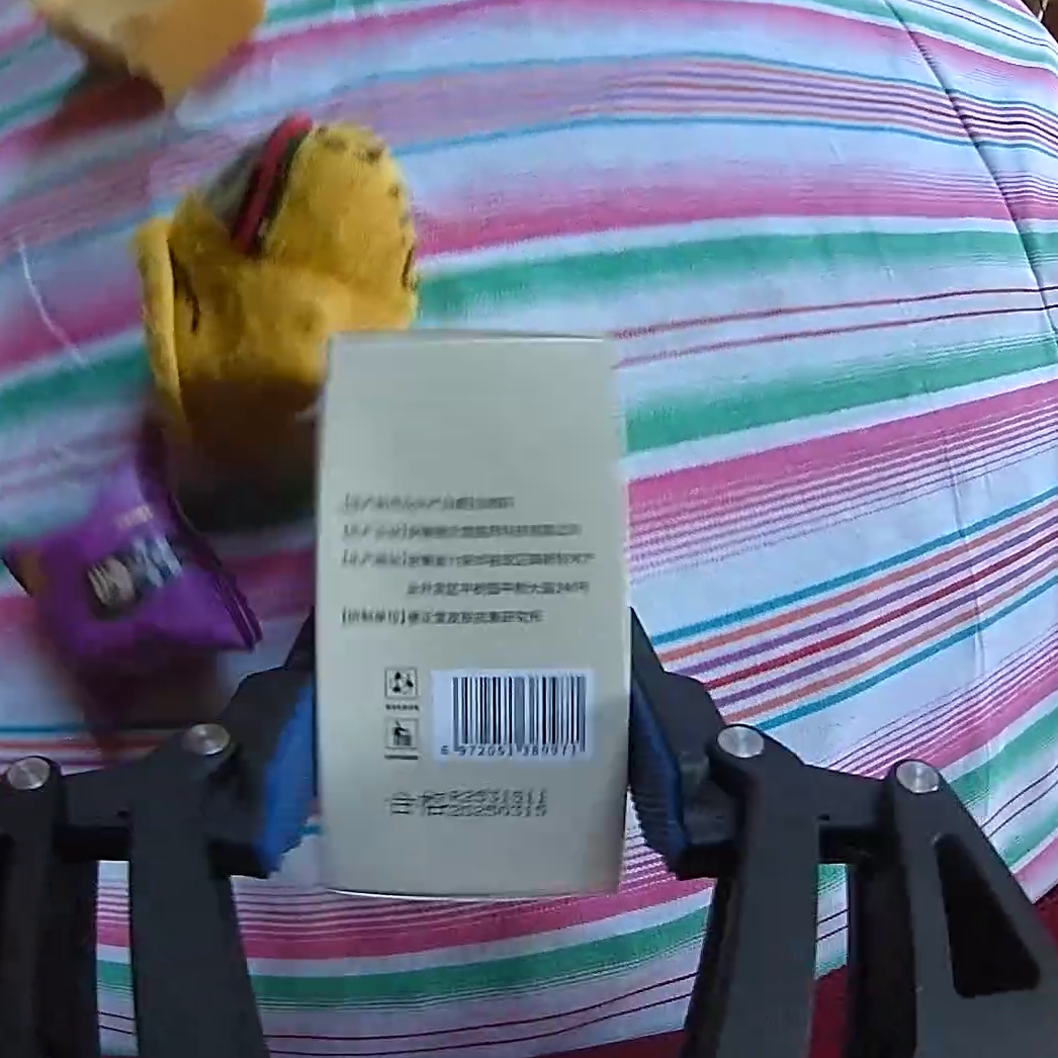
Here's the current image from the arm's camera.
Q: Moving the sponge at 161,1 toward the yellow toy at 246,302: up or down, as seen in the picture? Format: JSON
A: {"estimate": "down"}
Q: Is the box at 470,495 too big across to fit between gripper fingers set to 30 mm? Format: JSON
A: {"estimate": true}
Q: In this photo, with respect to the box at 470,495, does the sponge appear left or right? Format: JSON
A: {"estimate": "left"}
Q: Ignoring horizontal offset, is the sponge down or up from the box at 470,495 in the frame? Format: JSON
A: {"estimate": "up"}
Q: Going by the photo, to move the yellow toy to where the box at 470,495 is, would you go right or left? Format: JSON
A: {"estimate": "right"}
